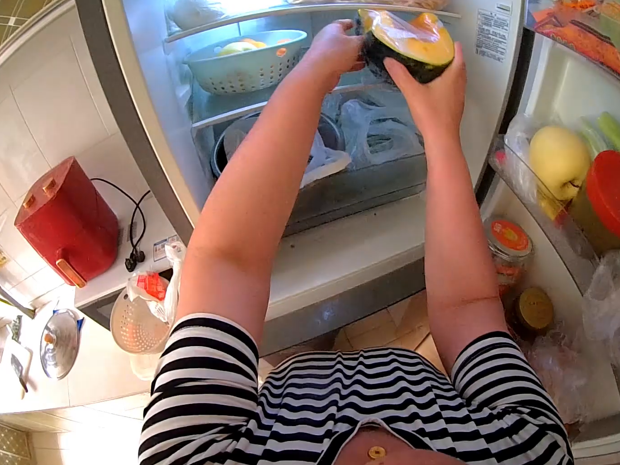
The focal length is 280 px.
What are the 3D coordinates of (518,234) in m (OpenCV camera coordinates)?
(0.336, 0.001, 0.356)

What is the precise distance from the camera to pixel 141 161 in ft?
0.742

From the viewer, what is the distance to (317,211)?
1.743ft

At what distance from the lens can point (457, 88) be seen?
0.263 metres

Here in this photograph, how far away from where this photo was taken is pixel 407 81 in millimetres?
277

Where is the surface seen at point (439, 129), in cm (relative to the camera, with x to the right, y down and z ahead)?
(14.9, -12.0, 28.0)

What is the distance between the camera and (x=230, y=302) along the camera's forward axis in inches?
9.32

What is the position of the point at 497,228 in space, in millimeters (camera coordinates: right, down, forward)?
(299, -8, 372)

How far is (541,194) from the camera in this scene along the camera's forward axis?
22.9cm

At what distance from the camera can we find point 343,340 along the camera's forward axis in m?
1.398

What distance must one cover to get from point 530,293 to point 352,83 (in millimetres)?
429

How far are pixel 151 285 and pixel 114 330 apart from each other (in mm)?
165

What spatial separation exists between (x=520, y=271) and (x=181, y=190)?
18.96 inches

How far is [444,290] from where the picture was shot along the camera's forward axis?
0.323 metres

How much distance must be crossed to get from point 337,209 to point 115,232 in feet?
2.124

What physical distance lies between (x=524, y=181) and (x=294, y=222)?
39.6 cm

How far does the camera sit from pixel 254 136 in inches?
10.21
